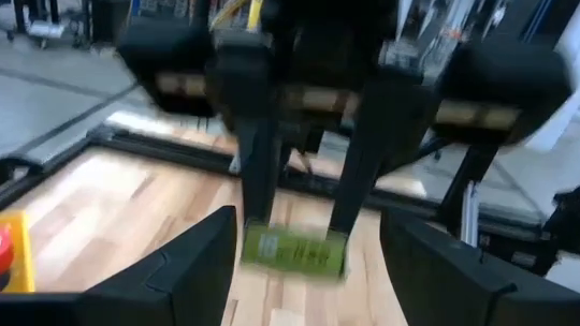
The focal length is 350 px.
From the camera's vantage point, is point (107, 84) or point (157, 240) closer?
point (157, 240)

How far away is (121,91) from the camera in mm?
3152

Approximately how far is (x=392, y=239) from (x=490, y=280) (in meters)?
0.034

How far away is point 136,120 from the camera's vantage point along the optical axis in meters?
0.803

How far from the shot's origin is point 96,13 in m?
3.726

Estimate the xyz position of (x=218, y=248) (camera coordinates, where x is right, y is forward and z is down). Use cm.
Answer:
(-1.7, 8.4, 2.1)

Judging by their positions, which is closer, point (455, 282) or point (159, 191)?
point (455, 282)

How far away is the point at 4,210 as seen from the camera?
483 millimetres

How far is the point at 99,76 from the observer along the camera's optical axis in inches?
132.22

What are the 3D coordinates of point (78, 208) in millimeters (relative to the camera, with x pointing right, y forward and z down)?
(-326, 524, 71)

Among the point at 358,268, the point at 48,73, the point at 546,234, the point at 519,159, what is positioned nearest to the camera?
the point at 358,268

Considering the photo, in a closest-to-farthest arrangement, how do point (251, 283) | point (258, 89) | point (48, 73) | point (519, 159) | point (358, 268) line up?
point (258, 89) < point (251, 283) < point (358, 268) < point (48, 73) < point (519, 159)

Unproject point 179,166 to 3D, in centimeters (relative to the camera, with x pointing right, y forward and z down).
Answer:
(-22.1, 69.0, 0.7)

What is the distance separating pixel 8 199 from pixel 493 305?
2.037ft

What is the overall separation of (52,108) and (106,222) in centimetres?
266.0

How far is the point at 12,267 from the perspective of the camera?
38.7 centimetres

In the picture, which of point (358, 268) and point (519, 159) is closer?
point (358, 268)

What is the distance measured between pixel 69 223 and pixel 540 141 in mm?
4513

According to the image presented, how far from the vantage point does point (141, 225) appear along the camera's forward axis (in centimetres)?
52.3

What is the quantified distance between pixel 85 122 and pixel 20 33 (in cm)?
198.6

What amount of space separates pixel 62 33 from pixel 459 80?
15.326 feet

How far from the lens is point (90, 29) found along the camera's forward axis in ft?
12.415

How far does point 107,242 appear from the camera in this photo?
0.480 m
